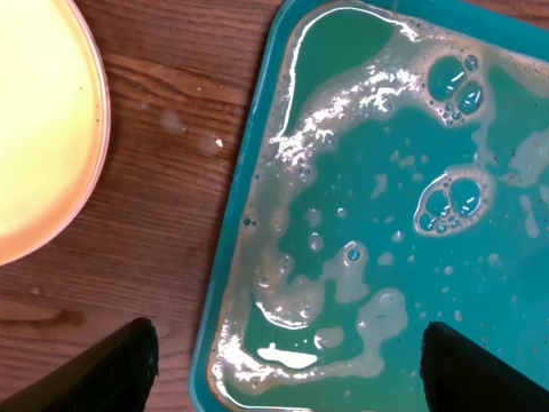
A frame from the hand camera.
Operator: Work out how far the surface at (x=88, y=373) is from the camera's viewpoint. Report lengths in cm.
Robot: About 7 cm
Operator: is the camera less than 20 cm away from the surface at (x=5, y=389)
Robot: No
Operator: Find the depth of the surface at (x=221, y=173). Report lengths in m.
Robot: About 0.23 m
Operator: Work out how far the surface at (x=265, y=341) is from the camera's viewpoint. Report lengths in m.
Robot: About 0.25 m
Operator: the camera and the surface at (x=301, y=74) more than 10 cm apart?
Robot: Yes
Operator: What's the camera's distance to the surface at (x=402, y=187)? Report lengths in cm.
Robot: About 24 cm
